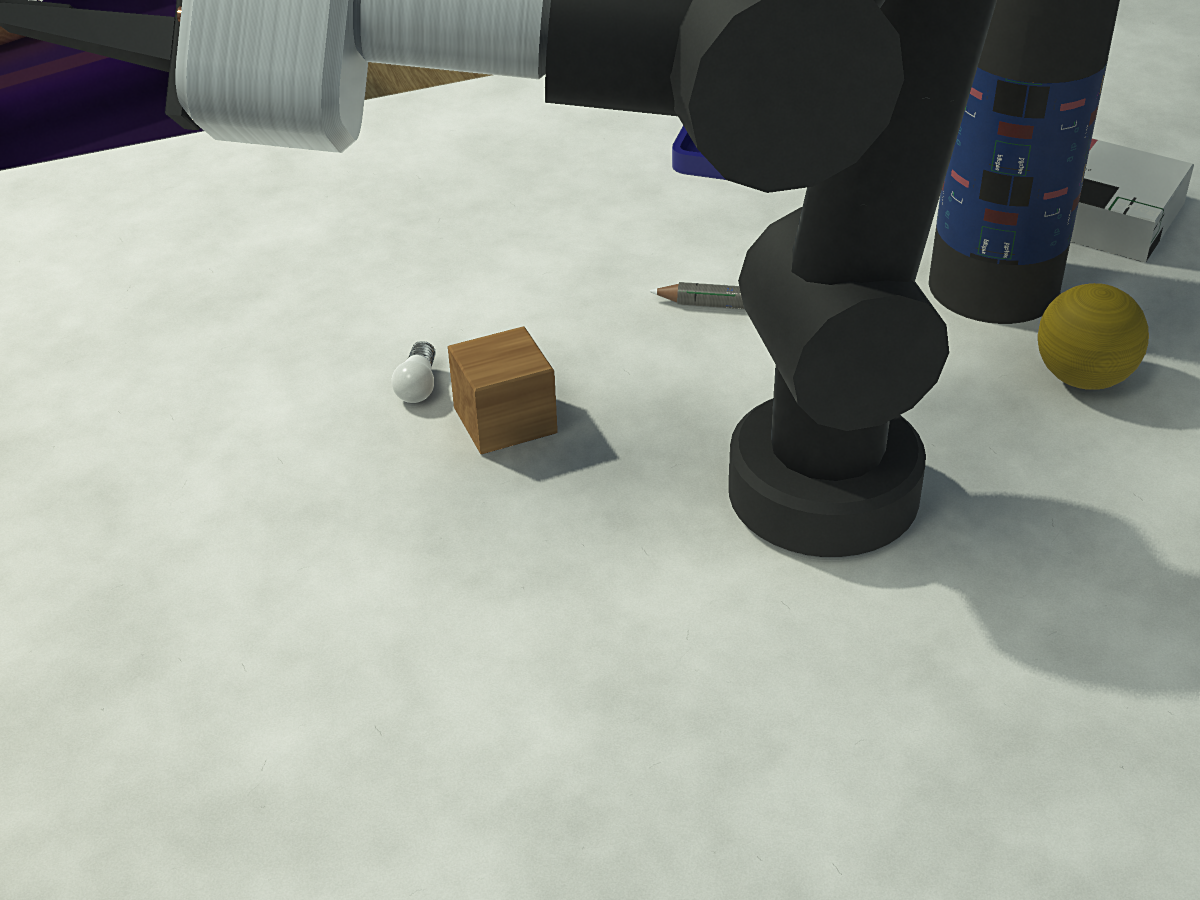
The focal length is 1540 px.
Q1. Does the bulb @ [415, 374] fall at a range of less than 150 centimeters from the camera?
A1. Yes

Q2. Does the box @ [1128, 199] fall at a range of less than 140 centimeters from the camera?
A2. Yes

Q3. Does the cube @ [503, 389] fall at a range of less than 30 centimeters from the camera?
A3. No

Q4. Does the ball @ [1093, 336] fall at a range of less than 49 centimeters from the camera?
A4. No

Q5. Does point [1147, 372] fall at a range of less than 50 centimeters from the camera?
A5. No

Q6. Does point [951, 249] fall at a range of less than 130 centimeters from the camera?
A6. Yes

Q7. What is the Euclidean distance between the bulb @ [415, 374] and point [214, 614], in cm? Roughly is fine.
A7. Approx. 18 centimeters

